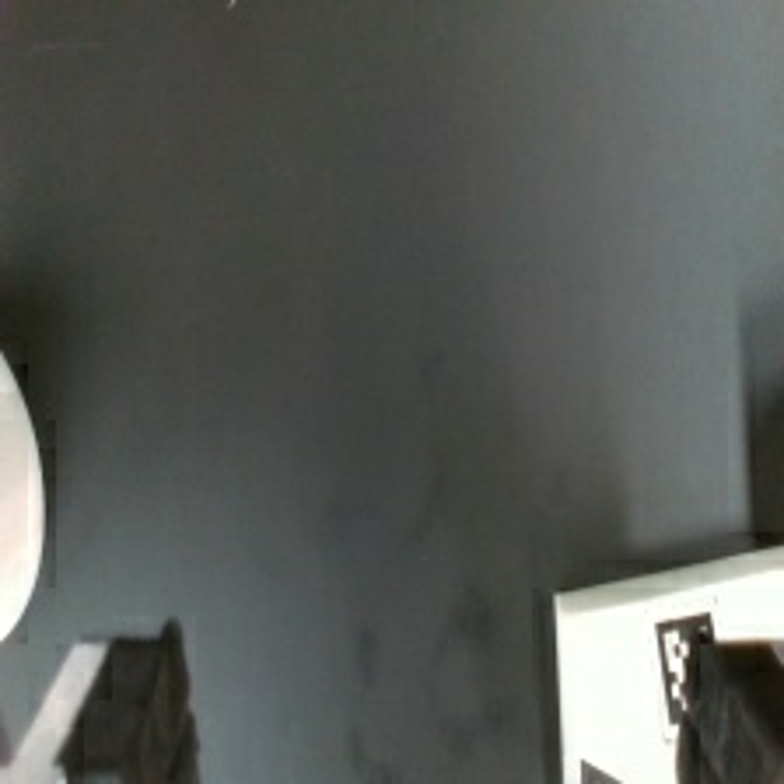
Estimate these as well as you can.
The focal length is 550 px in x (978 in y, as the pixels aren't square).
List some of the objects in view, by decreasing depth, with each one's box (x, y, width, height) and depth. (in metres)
- white round object: [0, 354, 46, 286], 0.209 m
- white box: [553, 546, 231, 238], 0.205 m

